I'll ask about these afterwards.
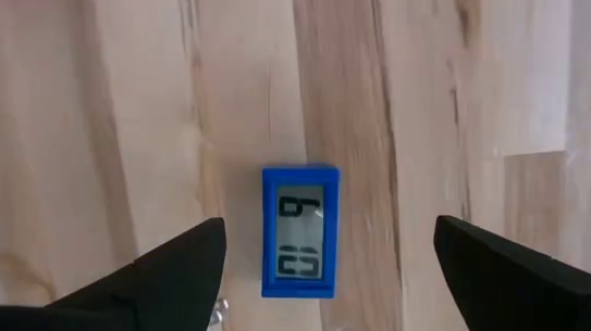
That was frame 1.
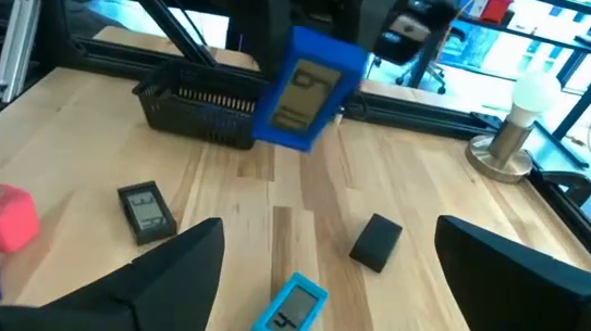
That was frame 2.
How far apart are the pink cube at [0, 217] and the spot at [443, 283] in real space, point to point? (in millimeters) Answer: ~383 mm
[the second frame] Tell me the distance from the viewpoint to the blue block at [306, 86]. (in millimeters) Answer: Looks like 150 mm.
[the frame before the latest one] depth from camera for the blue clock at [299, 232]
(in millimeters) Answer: I'd estimate 168 mm.
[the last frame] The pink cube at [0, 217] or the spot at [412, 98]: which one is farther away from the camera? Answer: The spot at [412, 98].
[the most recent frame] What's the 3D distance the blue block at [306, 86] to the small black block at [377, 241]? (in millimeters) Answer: Around 243 mm.
